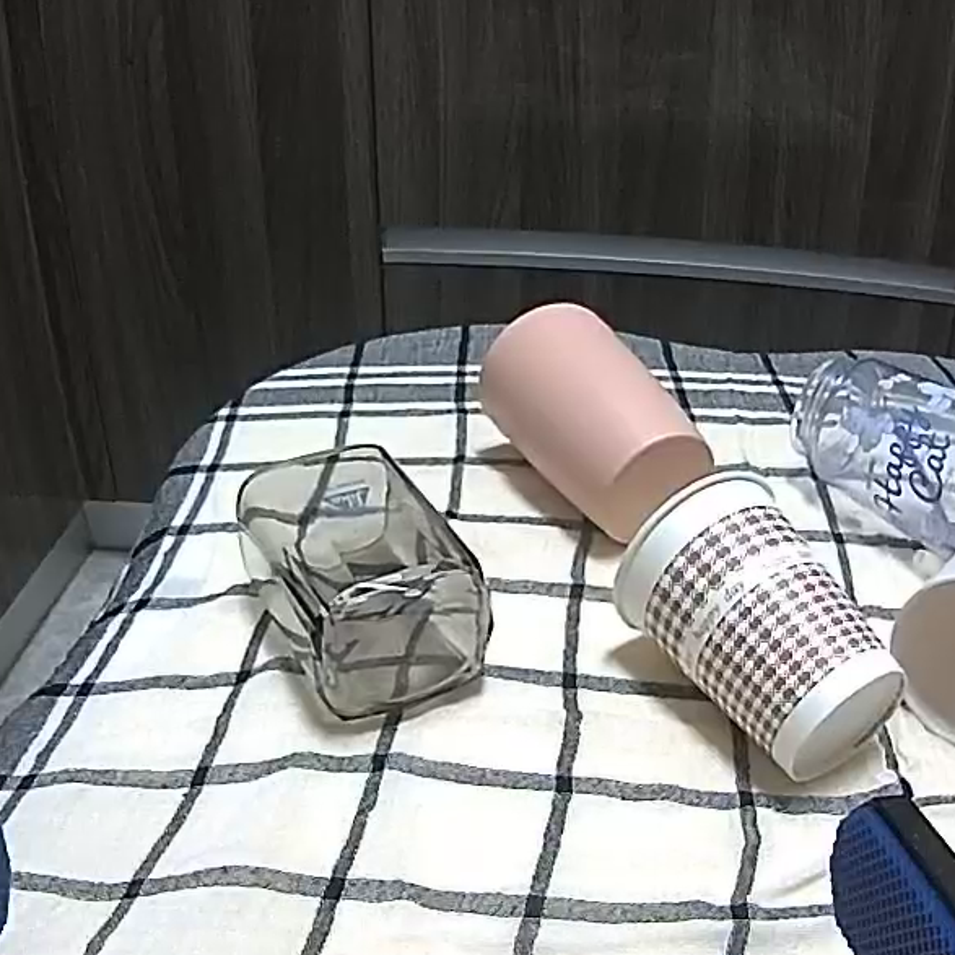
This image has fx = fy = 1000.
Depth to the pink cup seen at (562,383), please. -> 43.6cm
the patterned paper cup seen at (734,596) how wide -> 5.8cm
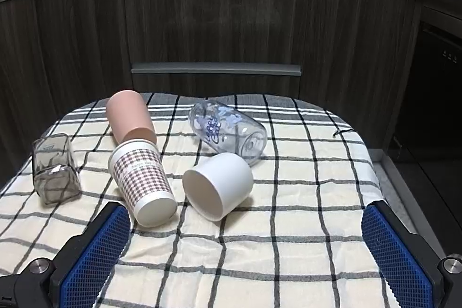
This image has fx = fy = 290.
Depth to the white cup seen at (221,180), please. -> 31.1cm
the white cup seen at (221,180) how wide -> 8.5cm
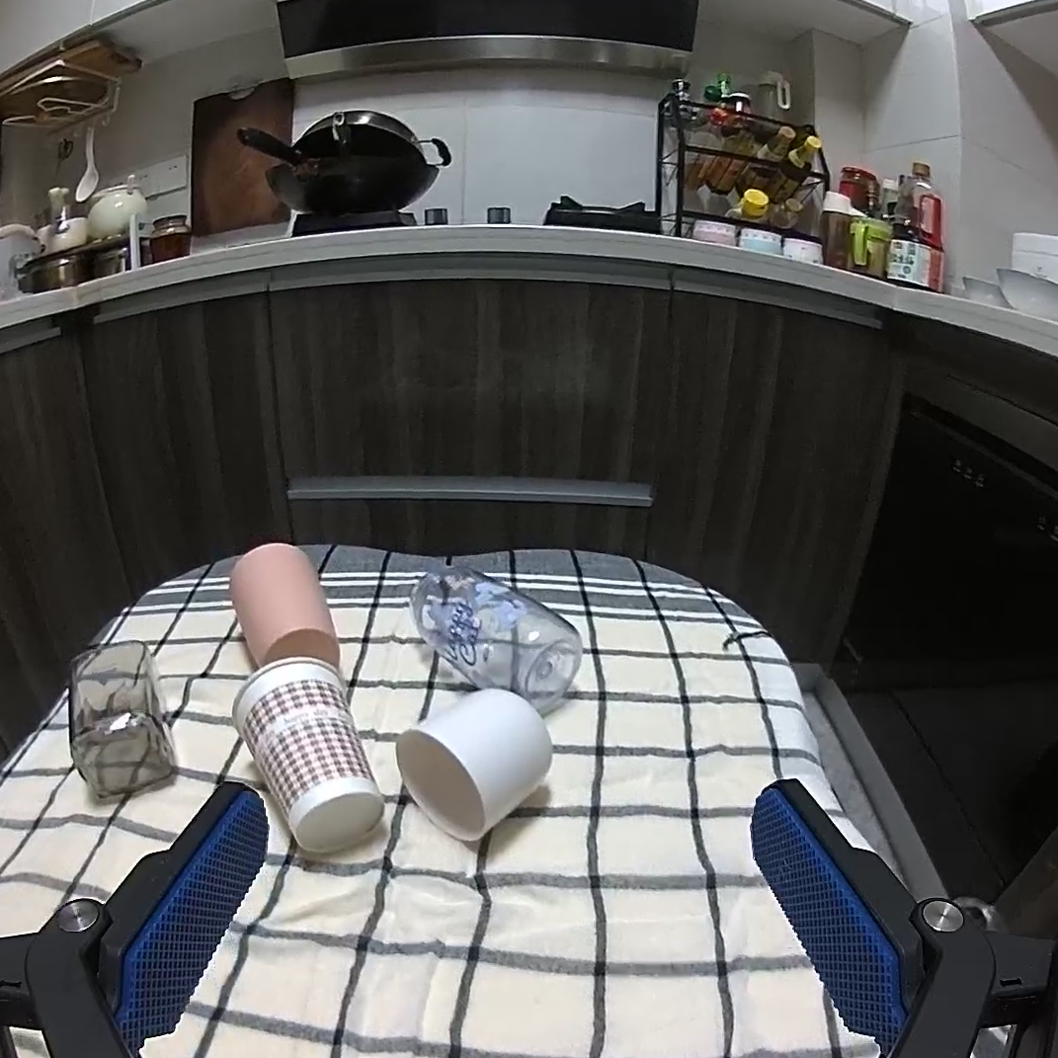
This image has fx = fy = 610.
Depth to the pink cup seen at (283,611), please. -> 40.2cm
